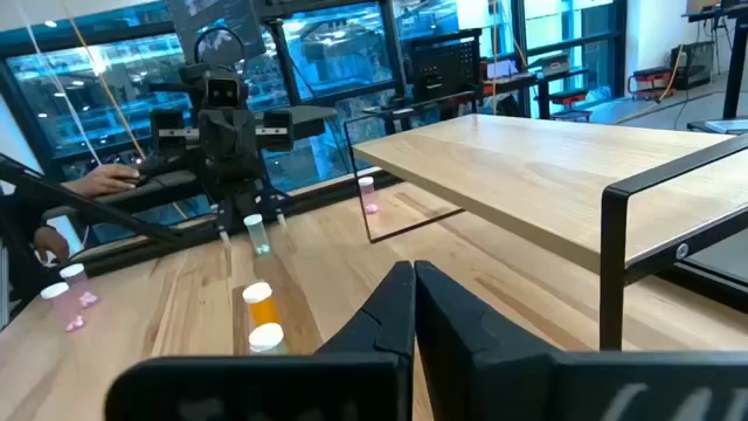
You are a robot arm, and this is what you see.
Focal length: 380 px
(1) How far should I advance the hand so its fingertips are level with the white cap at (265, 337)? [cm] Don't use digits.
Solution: Fifteen centimetres
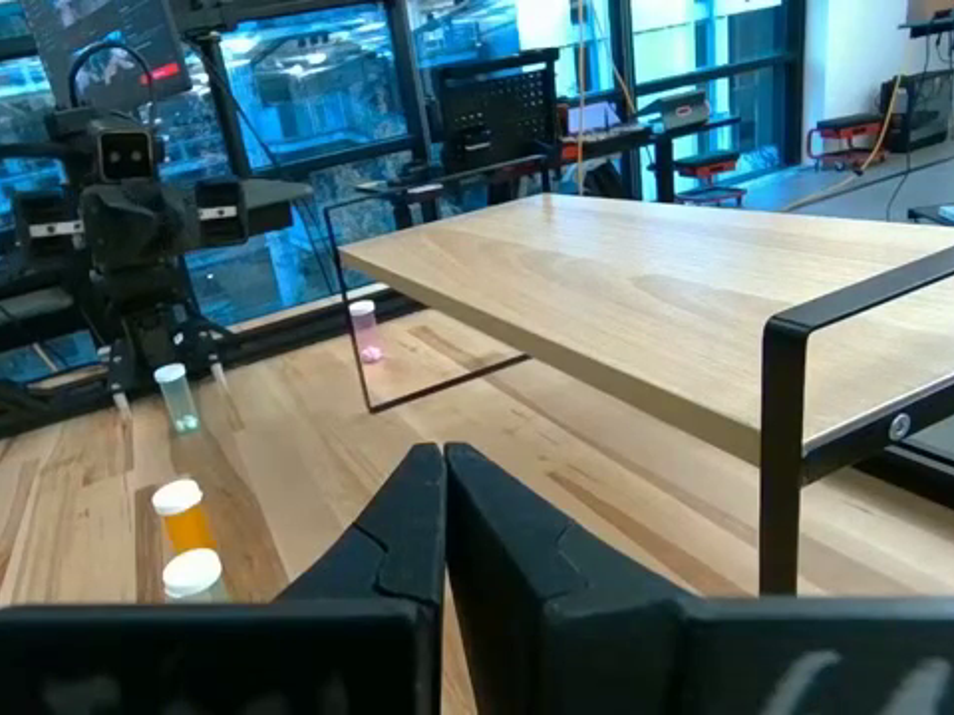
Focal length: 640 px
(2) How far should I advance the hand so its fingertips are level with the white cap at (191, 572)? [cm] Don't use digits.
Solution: Fifteen centimetres
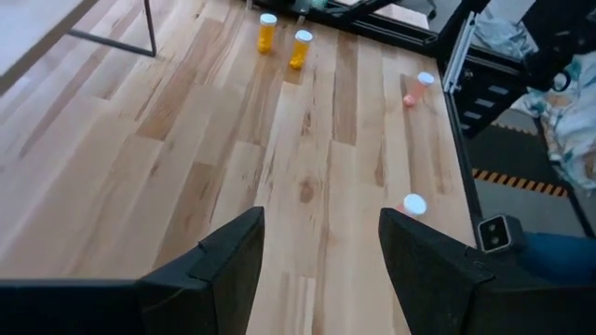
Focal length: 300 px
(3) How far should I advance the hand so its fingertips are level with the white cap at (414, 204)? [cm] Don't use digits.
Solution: Twenty-three centimetres
